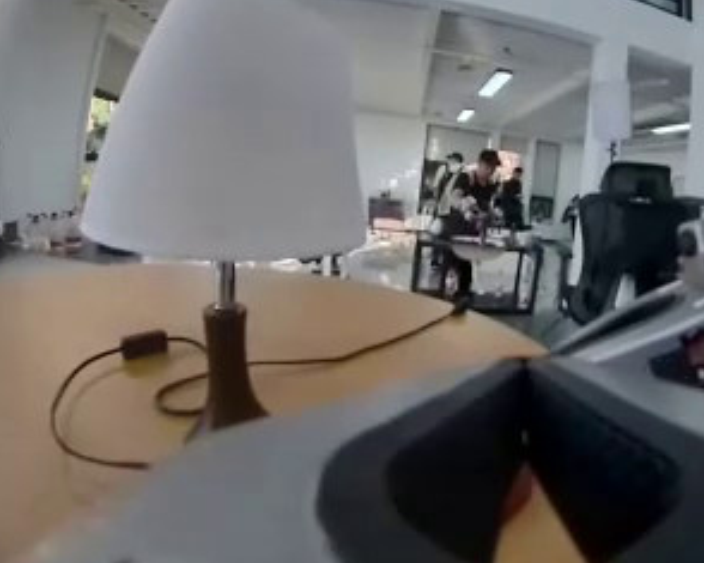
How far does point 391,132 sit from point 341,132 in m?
6.106

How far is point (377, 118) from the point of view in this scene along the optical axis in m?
5.820

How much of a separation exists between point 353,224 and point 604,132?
220.9 cm

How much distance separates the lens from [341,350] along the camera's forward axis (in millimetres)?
535

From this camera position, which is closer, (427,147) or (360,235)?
(360,235)

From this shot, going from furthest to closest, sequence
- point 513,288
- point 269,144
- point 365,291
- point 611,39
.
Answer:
point 513,288 → point 611,39 → point 365,291 → point 269,144

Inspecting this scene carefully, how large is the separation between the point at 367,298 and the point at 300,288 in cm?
14.1

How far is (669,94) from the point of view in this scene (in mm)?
2599

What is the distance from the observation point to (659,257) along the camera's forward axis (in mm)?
1152

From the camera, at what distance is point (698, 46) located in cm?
151.3

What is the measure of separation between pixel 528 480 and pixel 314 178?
11.04 inches

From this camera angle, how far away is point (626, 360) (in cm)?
13.0

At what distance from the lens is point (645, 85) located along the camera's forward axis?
2.586 metres

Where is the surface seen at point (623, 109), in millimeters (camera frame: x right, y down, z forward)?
(1528, -972, 1501)

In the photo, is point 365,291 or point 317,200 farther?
point 365,291

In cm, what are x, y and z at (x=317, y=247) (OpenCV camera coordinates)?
(-2.2, -2.1, 24.1)

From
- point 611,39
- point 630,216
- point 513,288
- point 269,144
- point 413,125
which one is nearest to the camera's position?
point 269,144

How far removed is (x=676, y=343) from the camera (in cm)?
11.4

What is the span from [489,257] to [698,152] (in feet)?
6.219

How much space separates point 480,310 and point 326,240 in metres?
2.523

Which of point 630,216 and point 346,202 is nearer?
point 346,202

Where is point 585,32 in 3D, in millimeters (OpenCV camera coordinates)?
(1586, -1809, 1804)

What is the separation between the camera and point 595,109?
1664 mm
